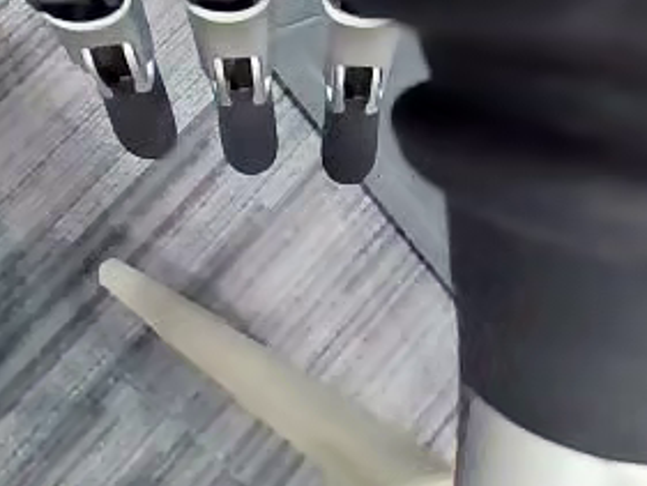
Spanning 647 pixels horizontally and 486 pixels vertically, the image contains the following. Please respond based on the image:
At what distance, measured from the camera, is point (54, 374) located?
52.9cm

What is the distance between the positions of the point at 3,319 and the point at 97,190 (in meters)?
0.12

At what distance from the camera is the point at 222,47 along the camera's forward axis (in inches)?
5.29

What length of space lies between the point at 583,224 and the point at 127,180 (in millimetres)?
528

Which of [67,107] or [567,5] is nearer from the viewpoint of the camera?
[567,5]

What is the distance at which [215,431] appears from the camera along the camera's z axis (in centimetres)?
57.1

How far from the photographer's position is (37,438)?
523 mm

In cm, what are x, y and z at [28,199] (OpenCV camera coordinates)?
(-22.1, -3.2, 52.7)

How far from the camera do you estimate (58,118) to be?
0.53m

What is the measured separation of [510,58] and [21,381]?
0.55 metres

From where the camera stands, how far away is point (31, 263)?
1.727 feet

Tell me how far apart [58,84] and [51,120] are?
0.03 metres

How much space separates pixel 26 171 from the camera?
0.53 metres

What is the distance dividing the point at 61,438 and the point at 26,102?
25.6 centimetres

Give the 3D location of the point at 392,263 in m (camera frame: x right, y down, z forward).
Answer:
(0.064, 0.020, 0.641)

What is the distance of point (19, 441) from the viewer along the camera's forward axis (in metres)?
0.52

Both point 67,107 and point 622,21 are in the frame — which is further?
point 67,107

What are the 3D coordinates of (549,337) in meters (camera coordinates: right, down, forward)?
(0.020, 0.008, 0.061)

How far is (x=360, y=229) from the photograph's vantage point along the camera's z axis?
2.050ft
